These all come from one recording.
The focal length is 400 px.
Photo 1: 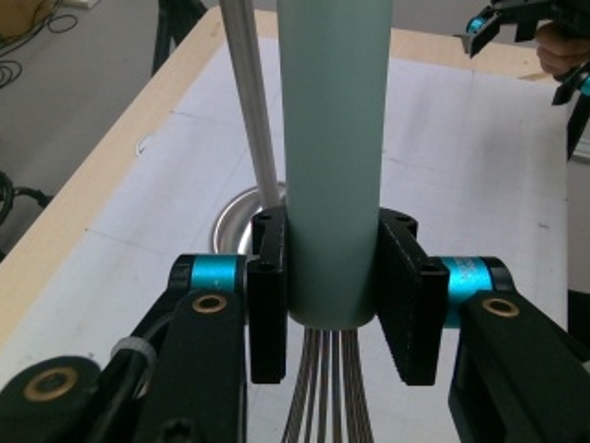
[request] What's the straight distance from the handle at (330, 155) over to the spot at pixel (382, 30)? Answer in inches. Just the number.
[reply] 1.1
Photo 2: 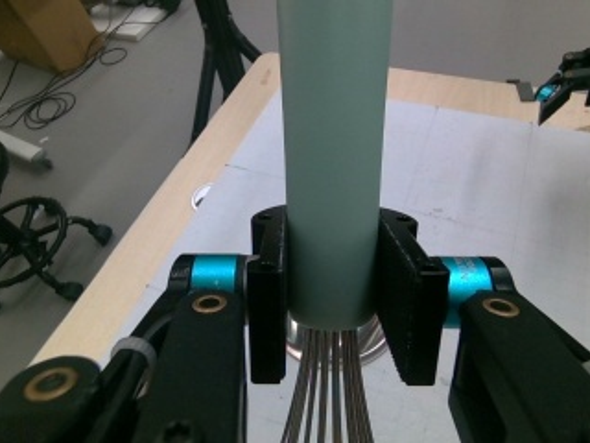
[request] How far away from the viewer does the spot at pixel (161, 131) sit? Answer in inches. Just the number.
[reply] 63.0
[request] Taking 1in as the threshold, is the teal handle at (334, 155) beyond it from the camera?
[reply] Yes
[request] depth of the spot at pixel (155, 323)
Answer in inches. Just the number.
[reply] 2.8
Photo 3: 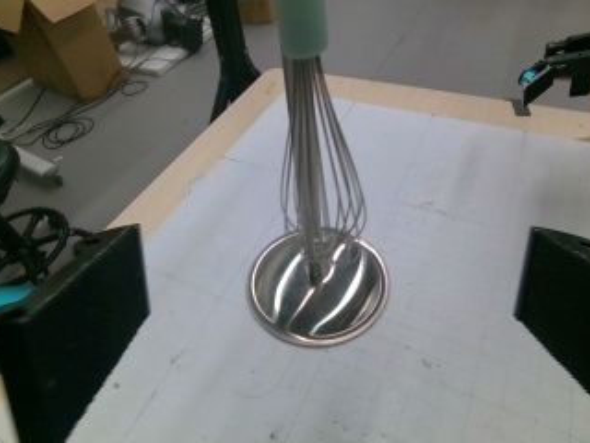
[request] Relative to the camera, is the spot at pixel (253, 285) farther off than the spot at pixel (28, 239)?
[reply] No
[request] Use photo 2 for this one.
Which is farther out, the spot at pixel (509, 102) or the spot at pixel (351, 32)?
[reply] spot at pixel (509, 102)
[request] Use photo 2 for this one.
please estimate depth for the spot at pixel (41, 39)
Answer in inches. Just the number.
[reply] 69.5
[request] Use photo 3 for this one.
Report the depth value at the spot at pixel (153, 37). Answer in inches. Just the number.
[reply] 87.4
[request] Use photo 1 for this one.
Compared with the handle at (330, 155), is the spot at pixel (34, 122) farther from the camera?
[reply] Yes
